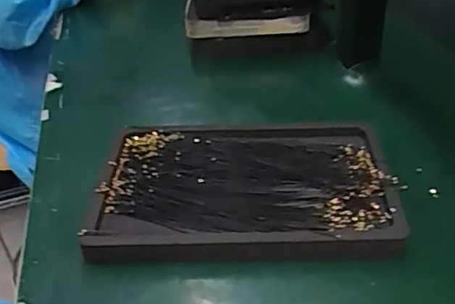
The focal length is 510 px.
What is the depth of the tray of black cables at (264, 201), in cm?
44.4
